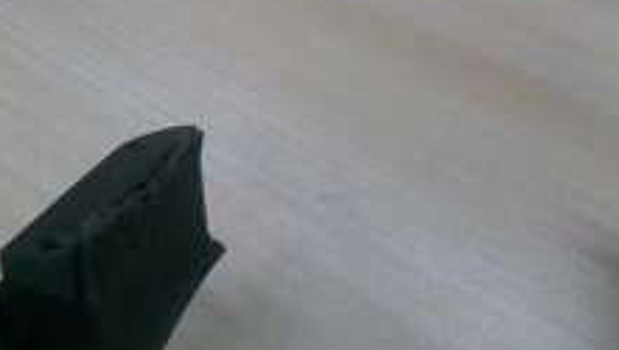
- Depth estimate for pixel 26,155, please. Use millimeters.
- I'd estimate 137 millimeters.
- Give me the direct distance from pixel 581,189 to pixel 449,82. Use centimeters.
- approx 3.6 centimeters
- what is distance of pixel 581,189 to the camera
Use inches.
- The depth is 4.6 inches.
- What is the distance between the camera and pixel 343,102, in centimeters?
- Pixel 343,102 sits about 13.3 centimeters away.
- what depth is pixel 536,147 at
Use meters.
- Looks like 0.122 meters.
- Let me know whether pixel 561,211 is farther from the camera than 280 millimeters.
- no
